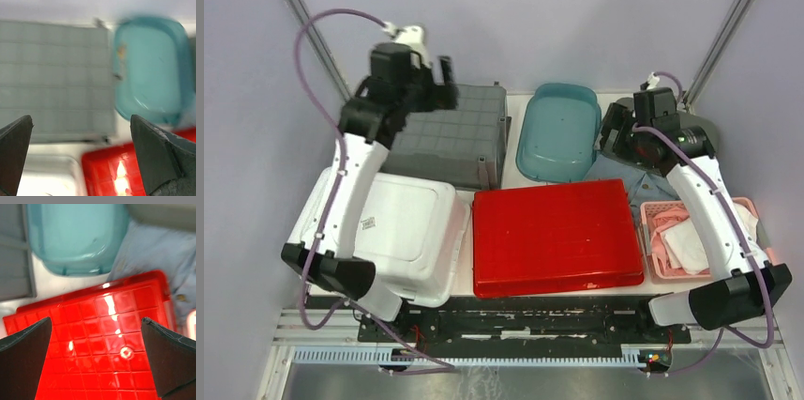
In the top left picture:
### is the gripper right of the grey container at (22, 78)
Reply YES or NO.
YES

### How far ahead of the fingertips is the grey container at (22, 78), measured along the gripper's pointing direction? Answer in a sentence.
In the gripper's forward direction, the gap from the tips to the grey container at (22, 78) measures 169 mm.

